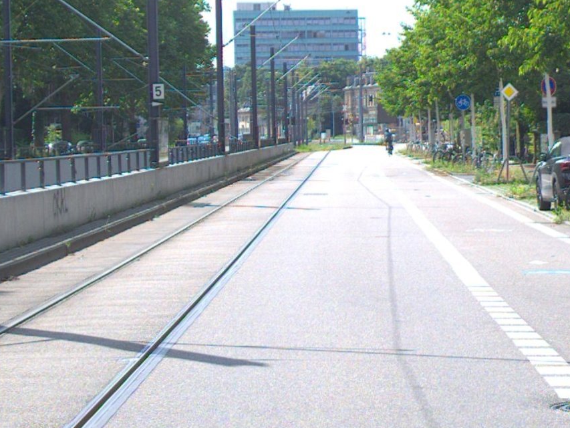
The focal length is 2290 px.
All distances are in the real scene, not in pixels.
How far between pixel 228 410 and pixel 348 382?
170 cm

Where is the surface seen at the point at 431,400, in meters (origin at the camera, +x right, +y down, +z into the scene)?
(0.86, 1.09, 13.49)

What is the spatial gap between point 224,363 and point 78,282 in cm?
917

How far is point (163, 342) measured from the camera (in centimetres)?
1738

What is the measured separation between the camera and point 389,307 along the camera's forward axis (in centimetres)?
2088

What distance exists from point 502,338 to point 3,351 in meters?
3.84

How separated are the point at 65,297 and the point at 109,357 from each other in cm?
634

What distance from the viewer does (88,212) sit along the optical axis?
3679 cm

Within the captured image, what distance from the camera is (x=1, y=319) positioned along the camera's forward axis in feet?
65.0

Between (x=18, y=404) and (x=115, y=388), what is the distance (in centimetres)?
108

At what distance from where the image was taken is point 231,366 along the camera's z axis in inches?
616

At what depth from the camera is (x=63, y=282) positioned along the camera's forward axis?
81.3 ft

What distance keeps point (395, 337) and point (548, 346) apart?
1426mm

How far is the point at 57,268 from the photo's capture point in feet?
90.3

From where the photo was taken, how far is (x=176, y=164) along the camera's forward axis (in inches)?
2117

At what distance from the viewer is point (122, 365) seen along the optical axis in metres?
15.7

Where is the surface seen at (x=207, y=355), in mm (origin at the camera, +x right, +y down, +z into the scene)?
(-549, 999, 16342)

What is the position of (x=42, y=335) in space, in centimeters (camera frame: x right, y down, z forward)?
(-193, 96, 1828)
